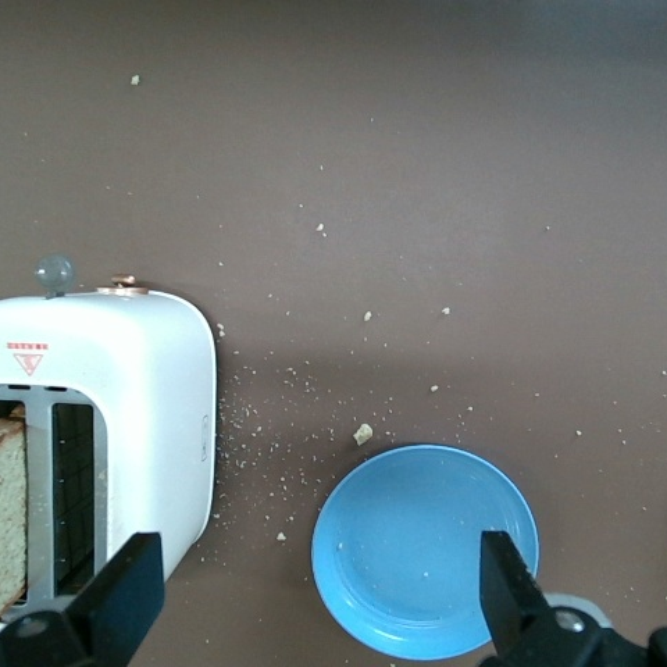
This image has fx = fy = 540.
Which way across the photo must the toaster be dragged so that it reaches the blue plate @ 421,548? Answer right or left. right
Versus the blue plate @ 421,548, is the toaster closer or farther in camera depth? closer
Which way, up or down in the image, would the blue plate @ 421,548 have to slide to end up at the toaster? up
